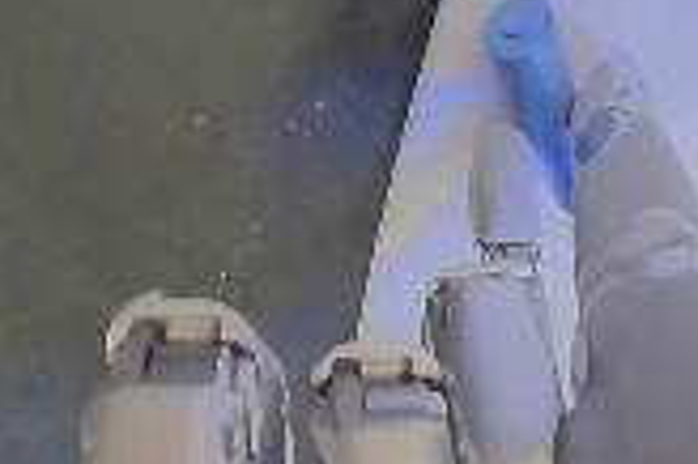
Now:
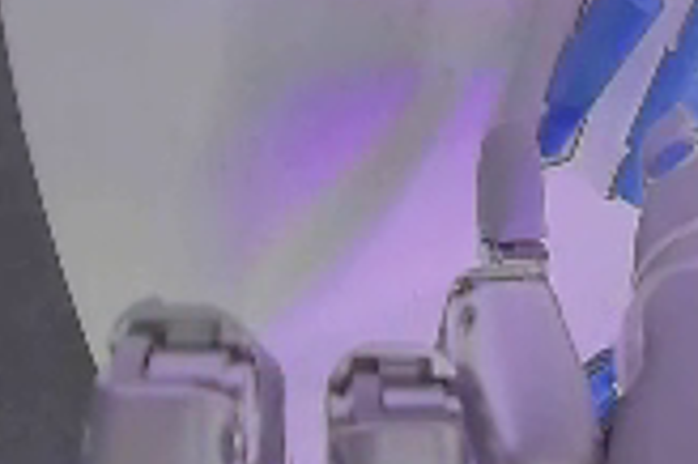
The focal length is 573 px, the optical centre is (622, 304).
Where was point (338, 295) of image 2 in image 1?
[563, 271]
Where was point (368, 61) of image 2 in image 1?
[661, 95]
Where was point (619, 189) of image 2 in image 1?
out of view
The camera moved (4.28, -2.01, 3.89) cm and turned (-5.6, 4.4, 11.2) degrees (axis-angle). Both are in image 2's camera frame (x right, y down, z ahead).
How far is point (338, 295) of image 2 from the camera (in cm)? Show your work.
Same point in image 1: (563, 271)
Lens distortion: too large to triangulate
Estimated depth ~ 15.1 cm
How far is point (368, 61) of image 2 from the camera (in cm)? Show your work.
Same point in image 1: (661, 95)
Lens distortion: too large to triangulate
Estimated depth ~ 11.1 cm
